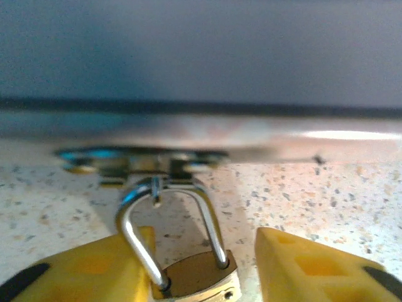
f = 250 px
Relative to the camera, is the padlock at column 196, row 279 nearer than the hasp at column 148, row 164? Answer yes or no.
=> No
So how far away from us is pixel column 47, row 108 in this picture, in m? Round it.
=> Around 0.04m
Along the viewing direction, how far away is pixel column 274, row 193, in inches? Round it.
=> Around 4in
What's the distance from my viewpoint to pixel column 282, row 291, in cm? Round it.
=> Around 7cm
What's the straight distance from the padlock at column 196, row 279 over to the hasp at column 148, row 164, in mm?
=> Around 52mm
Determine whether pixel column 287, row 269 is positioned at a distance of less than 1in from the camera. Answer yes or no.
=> No
